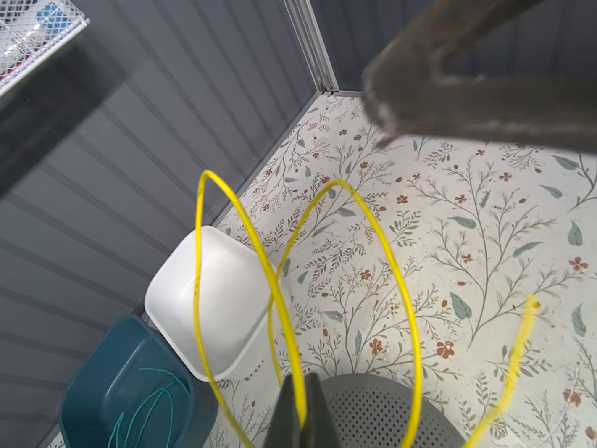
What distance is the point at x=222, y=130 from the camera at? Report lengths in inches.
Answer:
23.3 inches.
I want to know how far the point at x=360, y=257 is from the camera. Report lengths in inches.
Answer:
16.4 inches.
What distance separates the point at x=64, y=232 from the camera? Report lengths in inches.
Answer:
17.7 inches.
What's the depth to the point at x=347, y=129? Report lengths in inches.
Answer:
23.0 inches.
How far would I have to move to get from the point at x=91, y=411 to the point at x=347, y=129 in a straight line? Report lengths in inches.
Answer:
25.2 inches.
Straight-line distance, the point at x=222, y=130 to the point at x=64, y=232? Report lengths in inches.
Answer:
12.6 inches.
